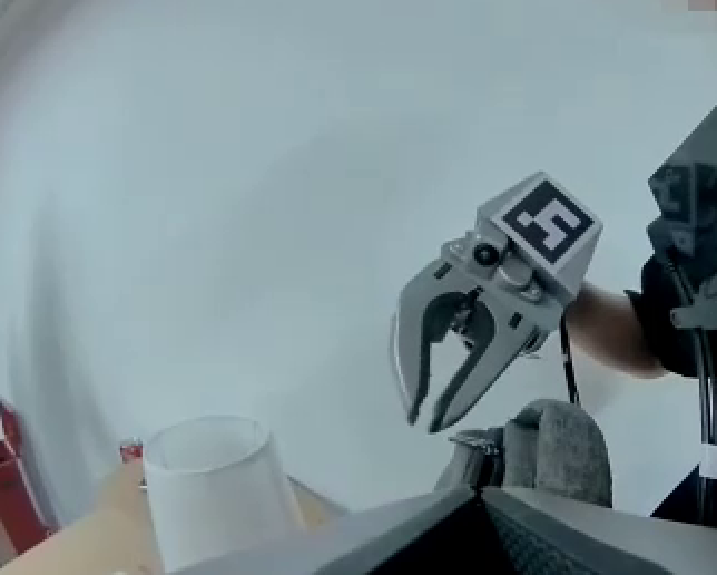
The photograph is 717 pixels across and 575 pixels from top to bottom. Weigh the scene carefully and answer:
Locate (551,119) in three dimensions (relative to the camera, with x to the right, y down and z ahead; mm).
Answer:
(294, -290, 463)

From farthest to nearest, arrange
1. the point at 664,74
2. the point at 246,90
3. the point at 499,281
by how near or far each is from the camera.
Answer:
the point at 246,90 → the point at 664,74 → the point at 499,281

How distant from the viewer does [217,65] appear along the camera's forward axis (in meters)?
0.697

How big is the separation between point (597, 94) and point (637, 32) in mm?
179

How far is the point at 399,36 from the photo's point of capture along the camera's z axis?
553 millimetres

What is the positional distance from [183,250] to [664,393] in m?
0.956

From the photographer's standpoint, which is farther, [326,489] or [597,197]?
[326,489]

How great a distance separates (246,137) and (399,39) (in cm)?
33.6

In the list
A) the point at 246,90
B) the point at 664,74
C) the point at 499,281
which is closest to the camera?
the point at 499,281

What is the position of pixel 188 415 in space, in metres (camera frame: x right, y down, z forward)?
(-0.387, 0.267, 0.729)

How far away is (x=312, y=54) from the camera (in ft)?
2.010

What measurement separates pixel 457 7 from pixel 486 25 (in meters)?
0.069

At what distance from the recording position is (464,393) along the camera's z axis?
19.5 cm

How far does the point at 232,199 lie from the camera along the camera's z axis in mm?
666

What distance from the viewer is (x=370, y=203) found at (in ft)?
1.865

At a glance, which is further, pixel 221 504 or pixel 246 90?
pixel 246 90

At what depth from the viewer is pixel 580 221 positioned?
201mm

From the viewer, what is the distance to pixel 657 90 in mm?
390

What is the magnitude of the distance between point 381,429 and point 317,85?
62.8cm

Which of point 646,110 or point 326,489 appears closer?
point 646,110

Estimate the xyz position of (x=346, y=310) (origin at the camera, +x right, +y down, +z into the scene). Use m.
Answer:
(-0.021, 0.039, 0.584)

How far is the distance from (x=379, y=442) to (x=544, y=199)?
499 mm

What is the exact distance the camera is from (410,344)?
0.708 feet
